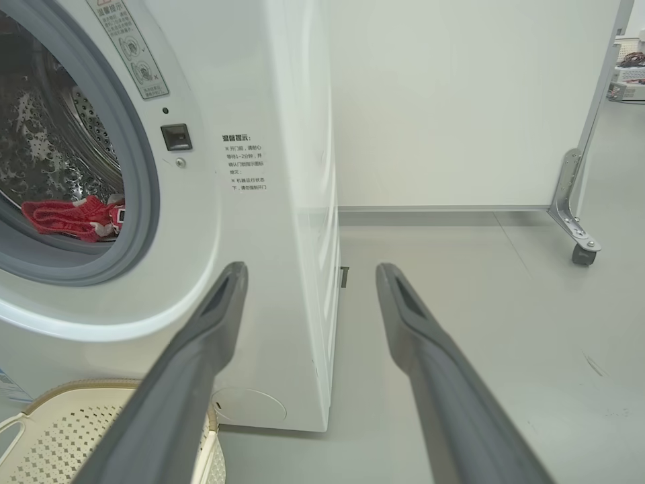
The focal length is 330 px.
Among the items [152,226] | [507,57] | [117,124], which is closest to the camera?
[117,124]

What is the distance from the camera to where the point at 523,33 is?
0.771 metres

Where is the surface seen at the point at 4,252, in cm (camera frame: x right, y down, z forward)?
(-39.4, 1.1, 36.9)

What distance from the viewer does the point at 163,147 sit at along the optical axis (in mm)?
285

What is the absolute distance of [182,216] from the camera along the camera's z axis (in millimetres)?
320

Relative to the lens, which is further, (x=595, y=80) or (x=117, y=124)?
(x=595, y=80)

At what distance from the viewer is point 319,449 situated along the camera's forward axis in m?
0.496

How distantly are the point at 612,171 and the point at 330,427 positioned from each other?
1541mm

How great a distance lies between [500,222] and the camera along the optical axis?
1069 millimetres

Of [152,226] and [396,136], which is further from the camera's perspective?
[396,136]

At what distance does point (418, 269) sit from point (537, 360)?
0.344 meters

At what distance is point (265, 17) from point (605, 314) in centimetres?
86.0

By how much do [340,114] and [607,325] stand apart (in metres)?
0.765

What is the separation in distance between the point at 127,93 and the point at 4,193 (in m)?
0.339

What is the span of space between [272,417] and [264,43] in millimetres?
477

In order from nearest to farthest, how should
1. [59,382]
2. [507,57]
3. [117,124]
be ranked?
1. [117,124]
2. [59,382]
3. [507,57]

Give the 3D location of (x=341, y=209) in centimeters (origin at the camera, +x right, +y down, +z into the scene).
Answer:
(5.7, -9.9, 102.5)

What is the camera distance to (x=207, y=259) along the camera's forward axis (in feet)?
1.102

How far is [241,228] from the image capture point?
0.299 metres

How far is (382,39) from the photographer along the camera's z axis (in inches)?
31.33

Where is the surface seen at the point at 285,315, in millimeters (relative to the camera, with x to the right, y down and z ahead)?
(-42, 82, 358)

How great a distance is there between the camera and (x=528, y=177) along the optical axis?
36.64 inches

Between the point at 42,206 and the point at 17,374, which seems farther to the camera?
the point at 17,374
